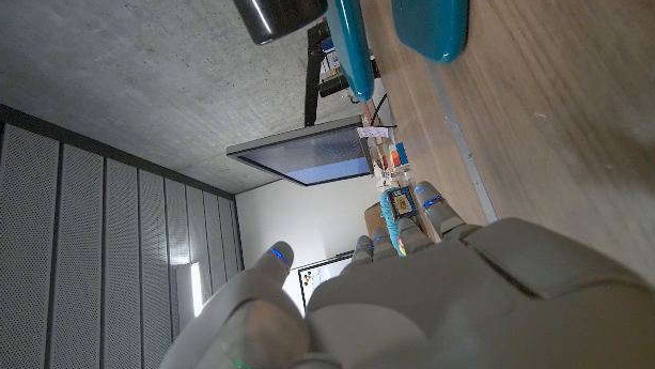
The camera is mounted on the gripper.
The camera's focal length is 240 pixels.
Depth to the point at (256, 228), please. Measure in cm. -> Close to 245.9 centimeters.
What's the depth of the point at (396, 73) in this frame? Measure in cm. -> About 42.1 centimeters from the camera.
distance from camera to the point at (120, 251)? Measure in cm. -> 136.0 centimeters, roughly.
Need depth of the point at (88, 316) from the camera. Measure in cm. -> It's 113.2 centimeters away.
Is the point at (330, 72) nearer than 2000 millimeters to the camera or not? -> Yes
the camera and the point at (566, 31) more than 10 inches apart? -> No
